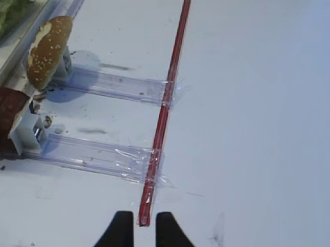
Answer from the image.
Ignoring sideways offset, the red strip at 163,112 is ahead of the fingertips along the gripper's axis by 27.1 cm.
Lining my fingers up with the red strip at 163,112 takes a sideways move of 2.3 cm to the right.
